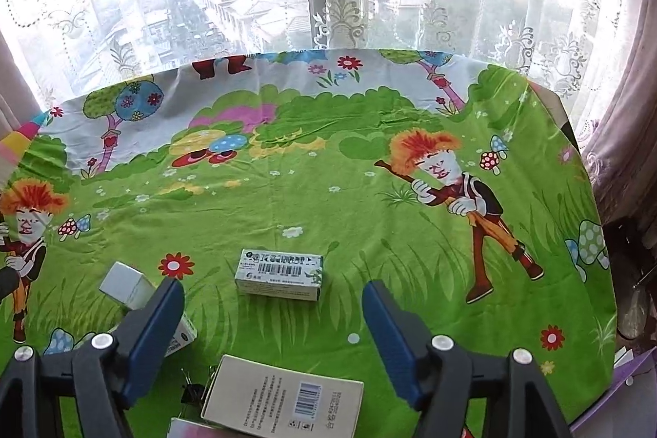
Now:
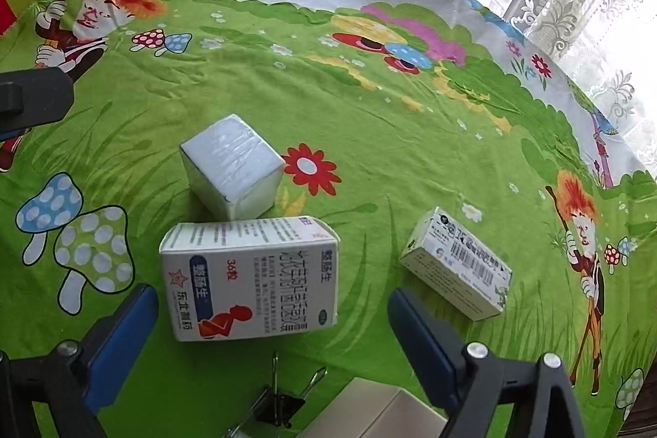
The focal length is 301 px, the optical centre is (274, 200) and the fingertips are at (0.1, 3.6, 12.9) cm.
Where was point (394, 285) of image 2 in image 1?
[244, 305]
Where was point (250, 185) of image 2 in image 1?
[132, 292]
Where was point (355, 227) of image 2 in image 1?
[209, 285]
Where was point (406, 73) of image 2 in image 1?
[226, 162]
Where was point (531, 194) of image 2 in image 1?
[357, 181]
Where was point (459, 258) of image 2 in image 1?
[266, 271]
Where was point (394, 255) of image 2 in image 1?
[238, 289]
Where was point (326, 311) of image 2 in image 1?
[184, 333]
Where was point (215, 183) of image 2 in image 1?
[118, 299]
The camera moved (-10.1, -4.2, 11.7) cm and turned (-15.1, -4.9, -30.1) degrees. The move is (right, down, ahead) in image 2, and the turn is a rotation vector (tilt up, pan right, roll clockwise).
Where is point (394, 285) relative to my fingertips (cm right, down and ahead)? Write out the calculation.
Match in image 1: (244, 305)
Lens distortion: too large to triangulate
Depth ~ 16.1 cm
Right of the camera ~ 7.0 cm
Down from the camera ~ 4.9 cm
Offset = (right, down, depth) - fingertips = (7.0, 4.9, 16.1) - (0.1, 3.6, 12.9) = (6.9, 1.3, 3.2) cm
Would closing now pinch that exact spot? no
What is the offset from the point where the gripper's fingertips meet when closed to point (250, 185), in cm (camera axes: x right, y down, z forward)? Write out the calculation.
Match in image 1: (132, 292)
Lens distortion: too large to triangulate
Depth ~ 12.9 cm
Right of the camera = (x - centre x) * depth / focal length = (250 - 274) * 12.9 / 301 = -1.0 cm
Down from the camera = (y - centre y) * depth / focal length = (185 - 200) * 12.9 / 301 = -0.6 cm
Offset = (right, down, depth) - fingertips = (-1.0, -0.6, 12.9) - (0.1, 3.6, 12.9) = (-1.1, -4.2, 0.0) cm
Would closing now pinch that exact spot? no
